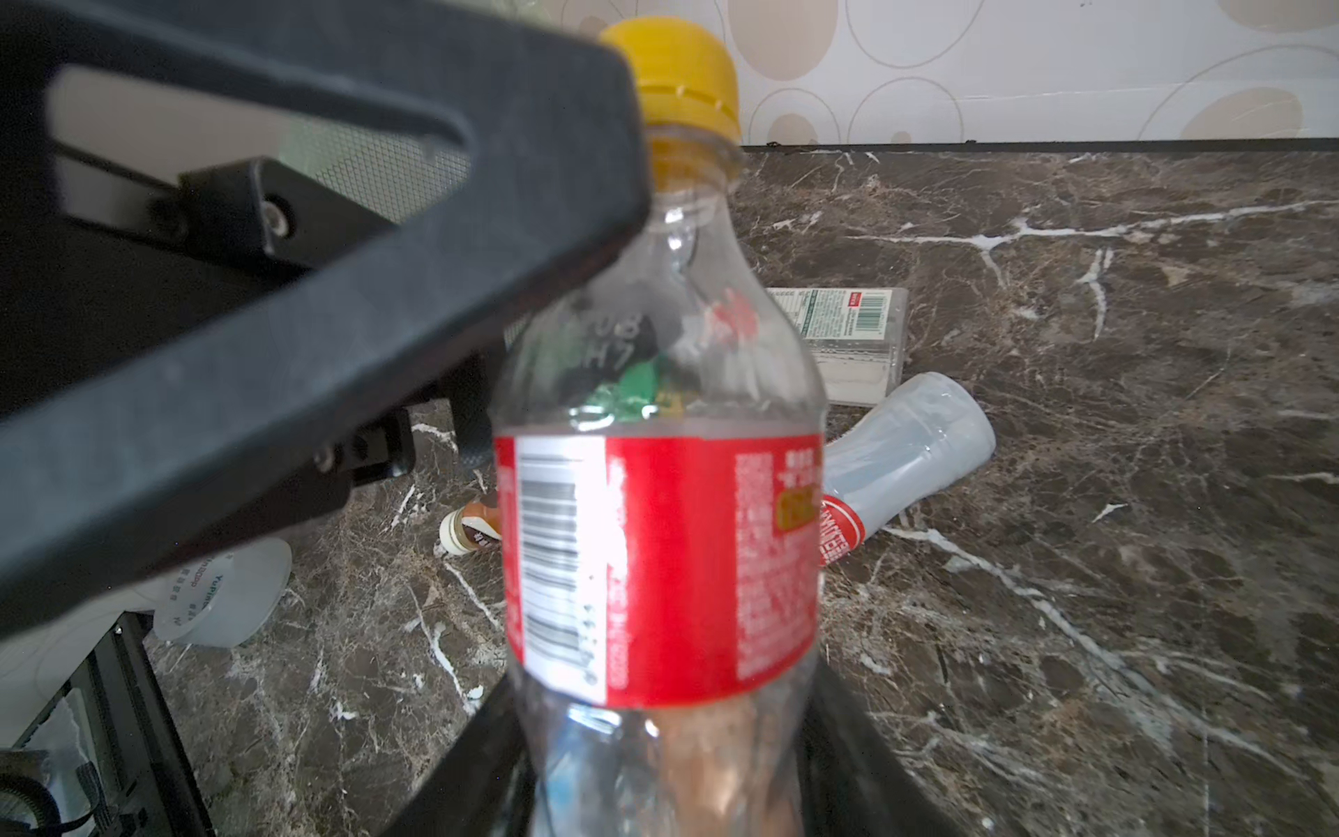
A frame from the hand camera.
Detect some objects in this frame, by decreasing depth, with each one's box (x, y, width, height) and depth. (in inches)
1. small brown bottle: [439, 493, 63, 63], 13.5 in
2. white plastic cup: [824, 372, 171, 164], 9.5 in

